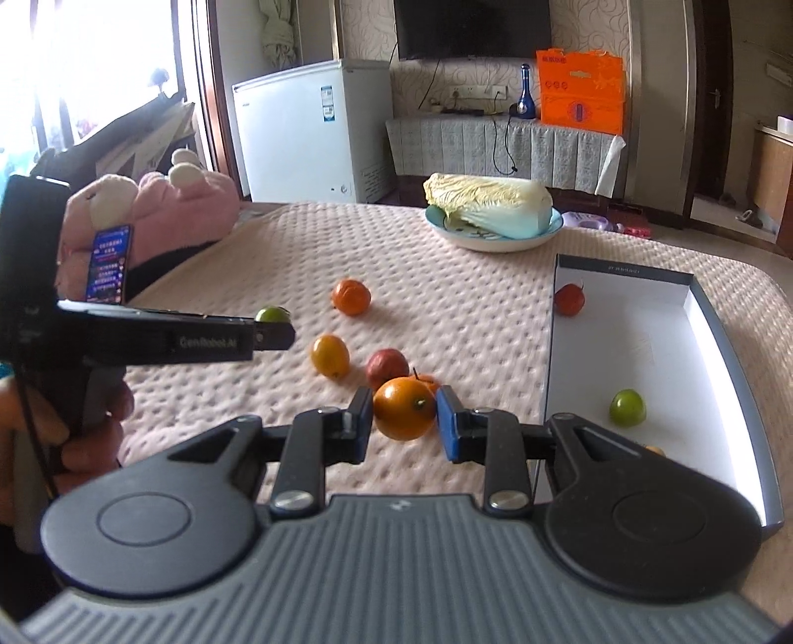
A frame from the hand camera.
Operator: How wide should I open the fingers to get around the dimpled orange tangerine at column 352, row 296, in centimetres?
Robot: 4.1 centimetres
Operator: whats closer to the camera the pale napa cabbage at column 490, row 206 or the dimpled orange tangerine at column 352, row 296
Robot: The dimpled orange tangerine
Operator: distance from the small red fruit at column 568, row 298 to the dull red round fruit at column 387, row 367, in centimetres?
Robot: 19.2 centimetres
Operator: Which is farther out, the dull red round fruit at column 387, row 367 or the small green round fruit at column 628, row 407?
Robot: The dull red round fruit
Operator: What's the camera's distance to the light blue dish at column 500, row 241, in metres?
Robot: 0.444 metres
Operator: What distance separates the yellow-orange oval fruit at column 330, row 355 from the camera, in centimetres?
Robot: 29.6 centimetres
